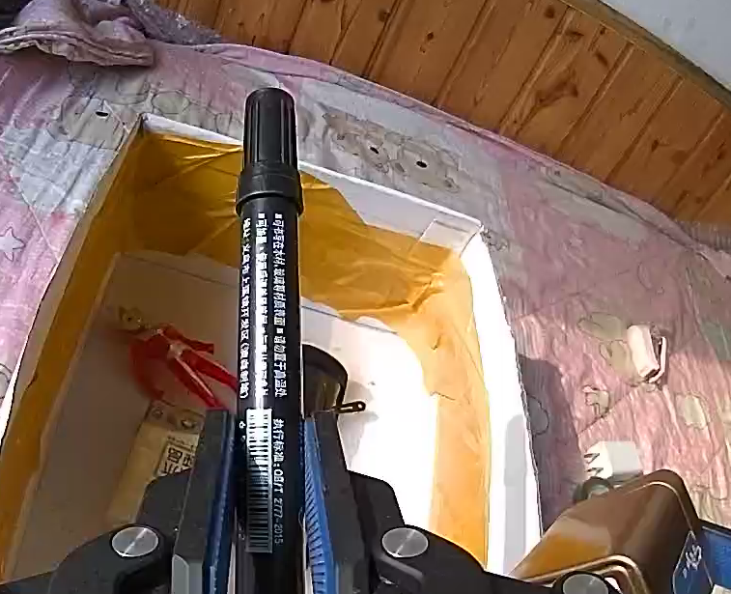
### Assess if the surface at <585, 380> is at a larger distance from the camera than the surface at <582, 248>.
no

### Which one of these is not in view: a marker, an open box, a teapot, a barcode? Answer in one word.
Teapot

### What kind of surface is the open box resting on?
It is resting on a pink patterned cloth that looks like bedding.

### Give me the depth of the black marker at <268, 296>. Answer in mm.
126 mm

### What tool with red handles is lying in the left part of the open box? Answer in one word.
Pliers

